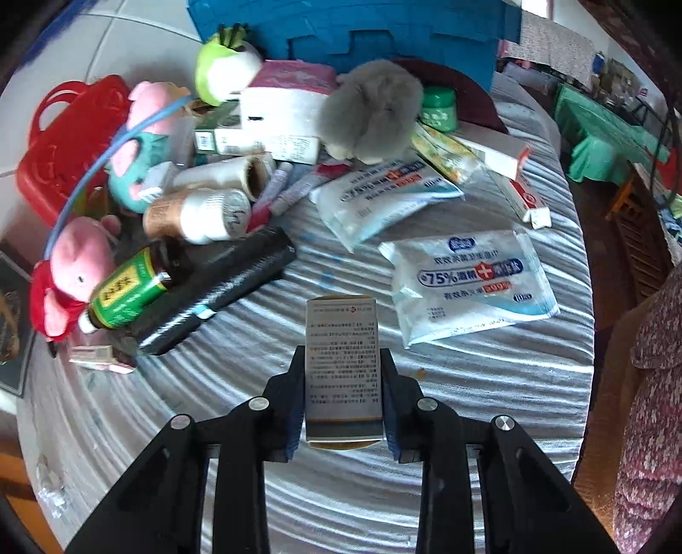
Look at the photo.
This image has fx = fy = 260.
Operator: Find any table. Give the pixel, then the depth in centimetres. Not visible? Then just say 'not visible'.
Robot: (469, 383), 14 centimeters
Operator: How far from the camera would you say the wipes pack at (469, 290) is? Roughly is fine. Not visible? Then just say 'not visible'.
Robot: 16 centimeters.
